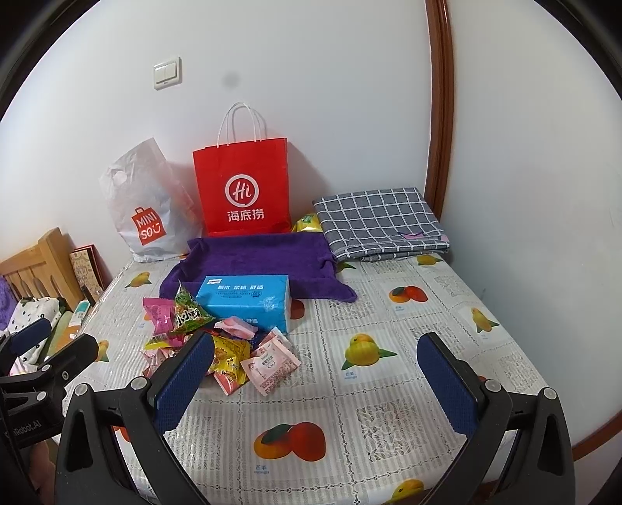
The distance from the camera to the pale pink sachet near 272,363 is 29.5 centimetres.
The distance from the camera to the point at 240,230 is 60.4 centimetres.
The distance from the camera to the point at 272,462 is 19.7 centimetres.
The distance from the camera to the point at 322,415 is 25.5 centimetres.
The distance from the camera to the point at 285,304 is 35.8 centimetres.
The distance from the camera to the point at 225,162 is 50.3 centimetres.
